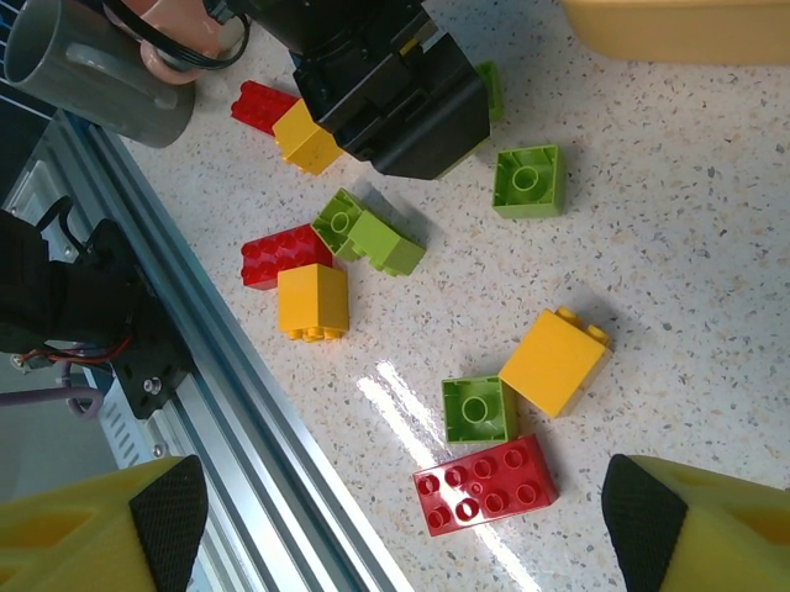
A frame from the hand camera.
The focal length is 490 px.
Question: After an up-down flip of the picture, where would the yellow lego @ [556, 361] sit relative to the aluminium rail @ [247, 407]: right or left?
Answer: Right

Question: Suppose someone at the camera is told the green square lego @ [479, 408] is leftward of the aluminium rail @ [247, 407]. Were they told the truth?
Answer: No

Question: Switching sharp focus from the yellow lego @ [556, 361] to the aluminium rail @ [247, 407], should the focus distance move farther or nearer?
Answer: Farther

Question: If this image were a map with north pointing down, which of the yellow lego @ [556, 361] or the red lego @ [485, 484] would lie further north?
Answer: The red lego

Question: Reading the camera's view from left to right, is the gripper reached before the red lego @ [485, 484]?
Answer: Yes

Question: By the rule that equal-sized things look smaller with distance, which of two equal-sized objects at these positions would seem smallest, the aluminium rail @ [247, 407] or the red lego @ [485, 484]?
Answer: The aluminium rail

